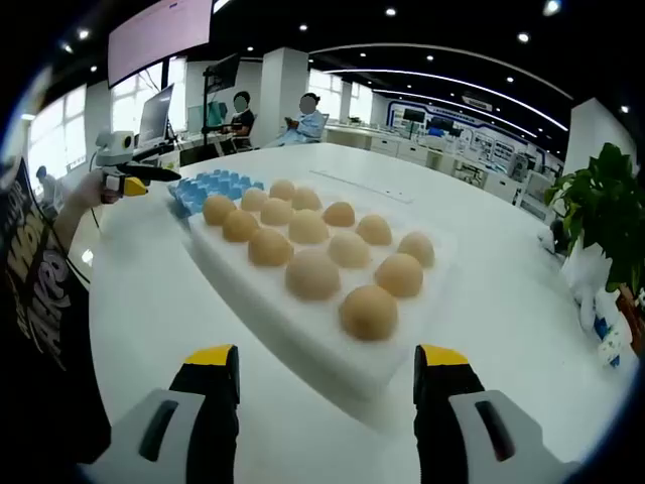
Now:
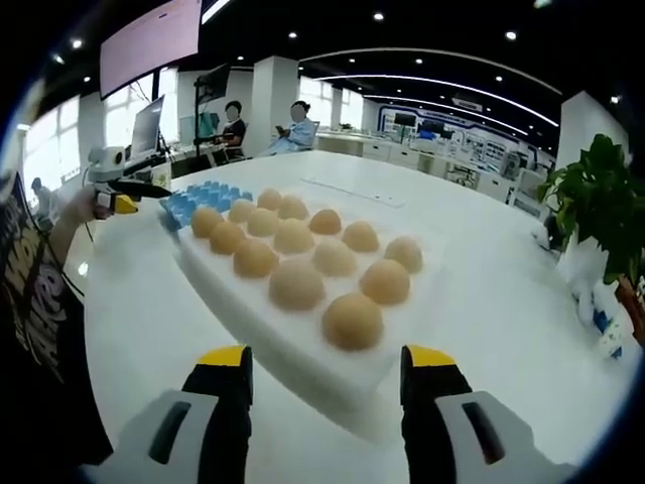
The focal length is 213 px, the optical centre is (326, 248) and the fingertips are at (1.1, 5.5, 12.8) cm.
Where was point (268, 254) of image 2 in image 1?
[283, 244]
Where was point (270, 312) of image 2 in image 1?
[285, 301]
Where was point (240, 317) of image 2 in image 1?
[253, 305]
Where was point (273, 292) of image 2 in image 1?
[289, 282]
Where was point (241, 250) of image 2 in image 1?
[256, 239]
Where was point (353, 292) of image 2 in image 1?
[369, 284]
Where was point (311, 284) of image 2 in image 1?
[327, 275]
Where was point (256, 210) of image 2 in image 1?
[269, 199]
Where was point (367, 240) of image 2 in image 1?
[381, 234]
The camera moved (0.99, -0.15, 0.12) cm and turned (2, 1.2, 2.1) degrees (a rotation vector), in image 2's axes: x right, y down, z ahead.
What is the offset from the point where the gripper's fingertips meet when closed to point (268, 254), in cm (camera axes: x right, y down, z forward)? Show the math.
In image 1: (283, 244)
Lens distortion: too large to triangulate
Depth by eye ≈ 18.3 cm
Right of the camera = (x - centre x) · depth / focal length = (268 - 326) · 18.3 / 213 = -5.0 cm
Down from the camera = (y - centre y) · depth / focal length = (254 - 248) · 18.3 / 213 = 0.5 cm
From the fingertips = (right, down, depth) - fingertips = (-5.0, 0.5, 18.3) - (1.1, 5.5, 12.8) = (-6.1, -5.0, 5.5) cm
Between the fingers? no
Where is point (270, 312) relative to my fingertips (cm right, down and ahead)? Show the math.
In image 1: (285, 301)
Lens distortion: too large to triangulate
Depth by eye ≈ 14.7 cm
Right of the camera ≈ -4.1 cm
Down from the camera ≈ 4.6 cm
From the fingertips = (right, down, depth) - fingertips = (-4.1, 4.6, 14.7) - (1.1, 5.5, 12.8) = (-5.2, -0.9, 1.9) cm
Between the fingers? no
